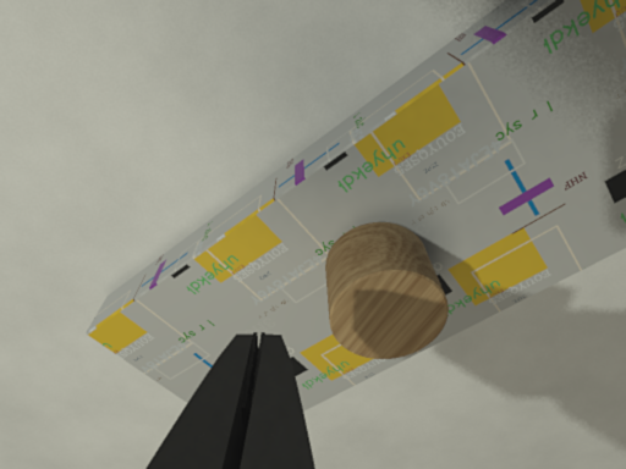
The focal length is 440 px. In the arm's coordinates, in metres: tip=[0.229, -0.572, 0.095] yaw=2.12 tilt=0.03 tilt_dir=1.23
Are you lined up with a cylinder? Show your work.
Cylinder: at (383, 292)
Where the gripper would land: (276, 208)
Offset right in the image ≈ 0.034 m
Offset up in the image ≈ -0.013 m
Image right, in the arm's axes = (cos(yaw), sin(yaw)) = (cos(2.12), sin(2.12)) = (-0.522, 0.853)
Image up, in the arm's axes = (-sin(yaw), cos(yaw)) = (-0.853, -0.522)
Move = offset right * image right + offset up * image up = 0.034 * (-0.522, 0.853) + (-0.013) * (-0.853, -0.522) = (-0.007, 0.036) m
New position = tip + move = (0.229, -0.572) + (-0.007, 0.036) = (0.222, -0.536) m
Length of the move = sqrt((-0.007)^2 + 0.036^2) = 0.037 m
Lined up (within 0.02 m)? 0.037 >= 0.02, so no
